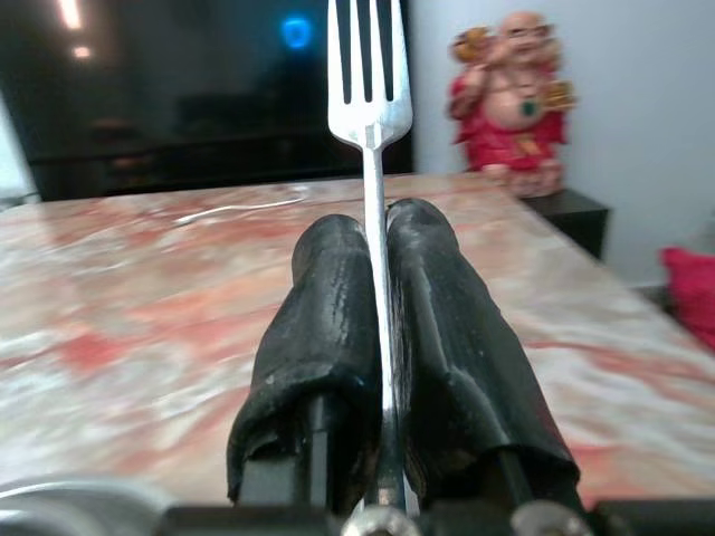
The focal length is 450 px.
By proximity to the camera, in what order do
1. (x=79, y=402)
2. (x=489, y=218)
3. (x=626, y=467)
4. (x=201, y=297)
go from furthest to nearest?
(x=489, y=218)
(x=201, y=297)
(x=79, y=402)
(x=626, y=467)

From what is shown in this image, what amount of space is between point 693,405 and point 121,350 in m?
0.399

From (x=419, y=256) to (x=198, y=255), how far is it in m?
0.493

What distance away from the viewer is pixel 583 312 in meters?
0.367

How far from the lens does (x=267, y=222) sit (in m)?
0.630

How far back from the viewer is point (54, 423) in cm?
28.4

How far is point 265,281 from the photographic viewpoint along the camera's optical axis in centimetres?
45.3

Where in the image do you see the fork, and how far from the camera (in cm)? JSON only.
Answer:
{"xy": [370, 67], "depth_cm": 11.7}

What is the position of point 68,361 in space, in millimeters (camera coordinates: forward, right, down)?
(345, -223, 73)

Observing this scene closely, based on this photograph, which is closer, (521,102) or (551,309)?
(551,309)

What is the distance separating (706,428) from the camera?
25.0 centimetres

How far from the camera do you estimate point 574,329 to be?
1.131 ft

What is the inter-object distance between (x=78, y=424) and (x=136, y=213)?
0.520 metres

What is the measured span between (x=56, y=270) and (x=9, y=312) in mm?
99

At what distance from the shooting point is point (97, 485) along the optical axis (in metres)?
0.199

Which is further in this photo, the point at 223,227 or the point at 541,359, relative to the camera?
the point at 223,227

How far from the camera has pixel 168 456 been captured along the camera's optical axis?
0.254 meters

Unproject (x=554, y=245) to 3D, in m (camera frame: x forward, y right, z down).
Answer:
(0.499, 0.221, -0.025)
